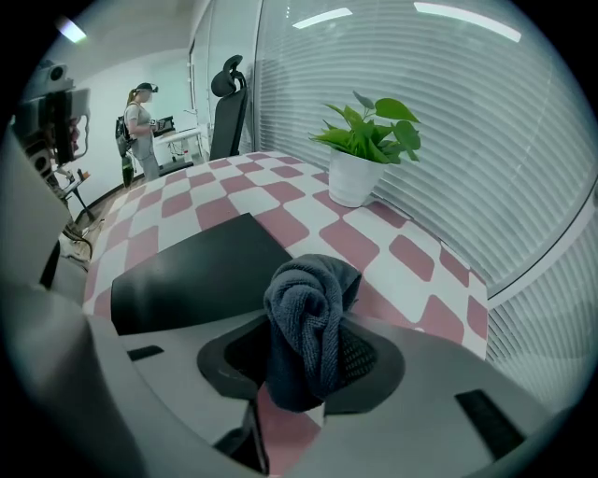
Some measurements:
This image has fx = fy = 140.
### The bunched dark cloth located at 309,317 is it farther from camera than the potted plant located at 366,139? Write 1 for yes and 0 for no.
0

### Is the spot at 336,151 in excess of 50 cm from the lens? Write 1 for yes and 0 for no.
0

